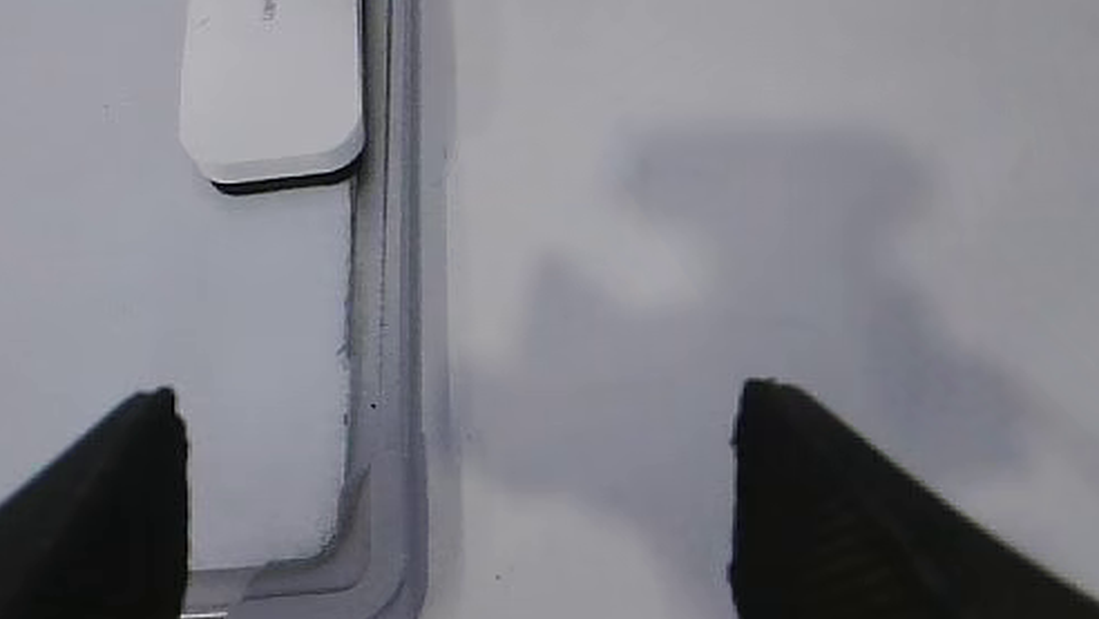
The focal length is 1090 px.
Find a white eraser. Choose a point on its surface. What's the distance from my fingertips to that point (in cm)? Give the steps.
Where the fingertips would meet: at (455, 454), depth ≈ 12.1 cm
White eraser: at (273, 10), depth ≈ 39.0 cm
Ahead = object depth − fingertip depth = 39.0 − 12.1 = 26.9 cm
Right of the fingertips ≈ -6.7 cm
Down from the fingertips ≈ -10.2 cm
Total distance = √(ahead² + right² + down²) = √(26.9² + (-6.7)² + (-10.2)²) = 29.5 cm
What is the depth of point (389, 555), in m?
0.290
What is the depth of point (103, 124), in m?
0.403
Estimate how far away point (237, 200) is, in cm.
37.0
